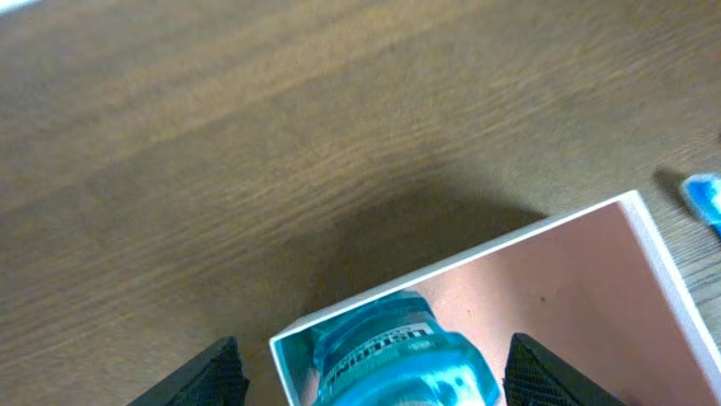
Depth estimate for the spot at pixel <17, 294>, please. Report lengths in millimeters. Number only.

286

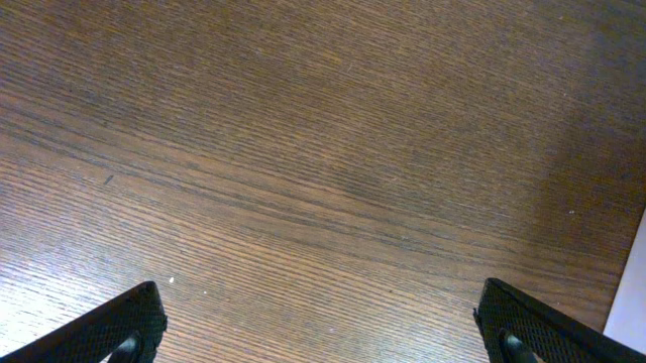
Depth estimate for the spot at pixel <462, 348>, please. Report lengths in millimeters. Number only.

171

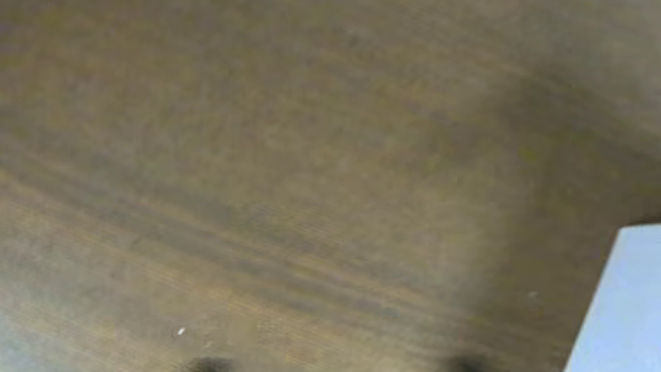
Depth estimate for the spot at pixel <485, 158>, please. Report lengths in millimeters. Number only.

360

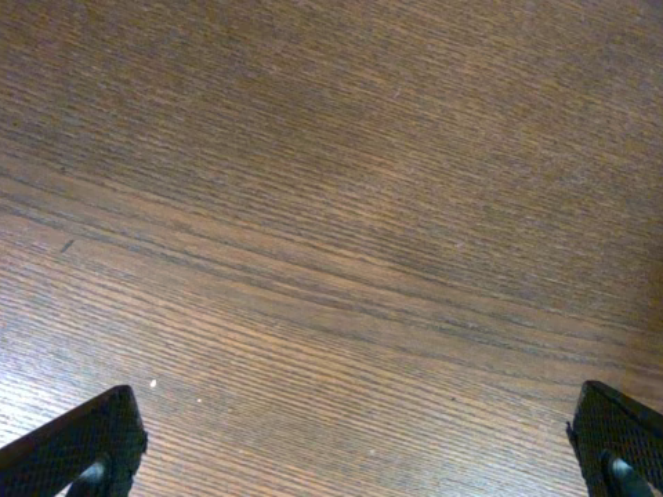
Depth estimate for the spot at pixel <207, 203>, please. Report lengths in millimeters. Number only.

168

